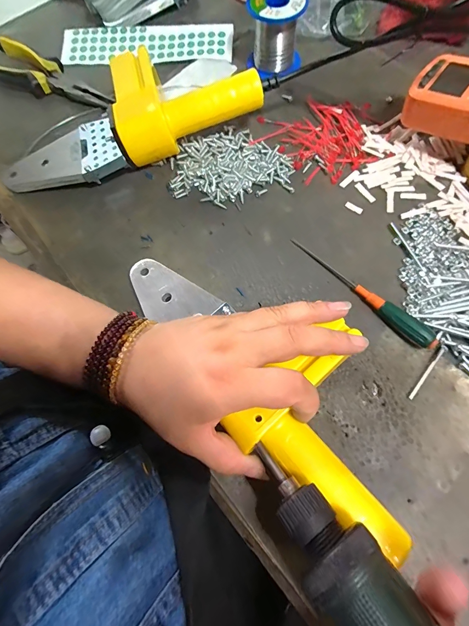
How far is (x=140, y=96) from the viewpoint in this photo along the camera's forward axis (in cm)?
30.3

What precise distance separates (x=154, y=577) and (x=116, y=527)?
0.033 m

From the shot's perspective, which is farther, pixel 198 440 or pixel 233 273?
pixel 233 273

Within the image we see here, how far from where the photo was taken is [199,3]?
1.480ft

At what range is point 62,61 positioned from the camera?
39.9 centimetres

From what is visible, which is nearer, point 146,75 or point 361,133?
point 146,75

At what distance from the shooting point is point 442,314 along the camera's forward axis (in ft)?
0.870

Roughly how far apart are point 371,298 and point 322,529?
0.181 meters

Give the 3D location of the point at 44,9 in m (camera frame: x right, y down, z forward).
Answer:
(-0.262, -0.417, 0.429)

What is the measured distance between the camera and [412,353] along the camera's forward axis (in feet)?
0.864

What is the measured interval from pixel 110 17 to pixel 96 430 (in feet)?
1.655

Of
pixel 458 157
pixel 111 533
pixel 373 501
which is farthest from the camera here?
pixel 458 157

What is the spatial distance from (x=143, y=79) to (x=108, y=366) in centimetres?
28.0

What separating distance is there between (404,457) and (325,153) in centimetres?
29.7

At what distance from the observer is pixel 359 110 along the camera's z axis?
0.359 metres

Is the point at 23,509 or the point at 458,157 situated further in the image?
the point at 458,157

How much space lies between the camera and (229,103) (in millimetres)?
304

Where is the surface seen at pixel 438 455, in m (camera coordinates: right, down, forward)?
(0.154, 0.107, 0.235)

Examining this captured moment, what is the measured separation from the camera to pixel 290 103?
368mm

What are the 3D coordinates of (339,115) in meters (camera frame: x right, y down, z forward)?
(0.119, -0.223, 0.352)

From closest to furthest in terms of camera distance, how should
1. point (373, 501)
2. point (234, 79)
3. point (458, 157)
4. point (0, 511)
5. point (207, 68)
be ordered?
point (0, 511) → point (373, 501) → point (234, 79) → point (458, 157) → point (207, 68)

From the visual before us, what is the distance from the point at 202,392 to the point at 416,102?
0.324 m

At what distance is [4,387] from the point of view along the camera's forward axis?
19.5 centimetres
